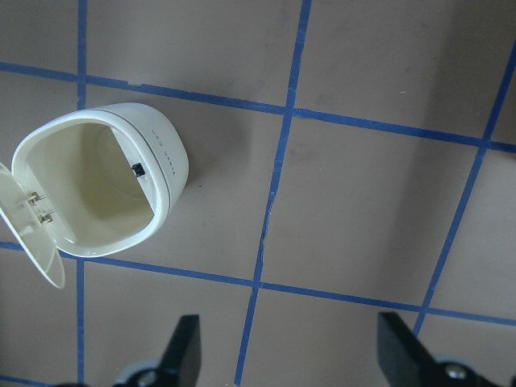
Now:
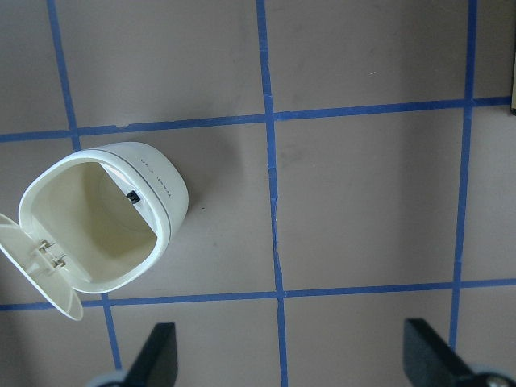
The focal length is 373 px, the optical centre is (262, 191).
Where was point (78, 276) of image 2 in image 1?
[63, 235]
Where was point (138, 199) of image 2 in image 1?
[143, 173]
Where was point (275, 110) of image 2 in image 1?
[296, 106]
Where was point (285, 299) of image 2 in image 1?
[260, 290]
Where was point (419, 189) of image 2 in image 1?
[415, 214]
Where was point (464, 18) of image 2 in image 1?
[505, 60]
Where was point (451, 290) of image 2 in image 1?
[417, 313]
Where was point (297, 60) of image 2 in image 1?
[331, 60]
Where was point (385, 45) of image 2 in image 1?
[422, 67]
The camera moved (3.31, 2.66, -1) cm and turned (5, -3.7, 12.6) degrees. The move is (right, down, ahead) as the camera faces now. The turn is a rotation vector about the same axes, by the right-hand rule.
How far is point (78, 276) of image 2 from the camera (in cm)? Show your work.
In image 1: (63, 235)
Lens distortion: small
Without the rotation = (63, 235) rotated by (-5, 3.7, -12.6) degrees = (107, 306)
Disparity in y = 306 - 276 = 30 px
Pixels from centre = 306 - 191 = 115 px
Depth = (focal length · move down - pixels from centre · move ahead) / disparity = (373 · 2.66 - 115 · (-1)) / 30 = (992.18 - (-115)) / 30 = 1107.18 / 30 = 36.9 cm
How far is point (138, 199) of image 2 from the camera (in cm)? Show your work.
In image 1: (143, 173)
Lens distortion: small
Without the rotation = (143, 173) rotated by (-5, 3.7, -12.6) degrees = (171, 229)
Disparity in x = 171 - 138 = 33 px
Pixels from centre = 171 - 262 = -91 px
Depth = (focal length · move right - pixels from centre · move ahead) / disparity = (373 · 3.31 - (-91) · (-1)) / 33 = (1234.63 - 91) / 33 = 1143.63 / 33 = 34.7 cm
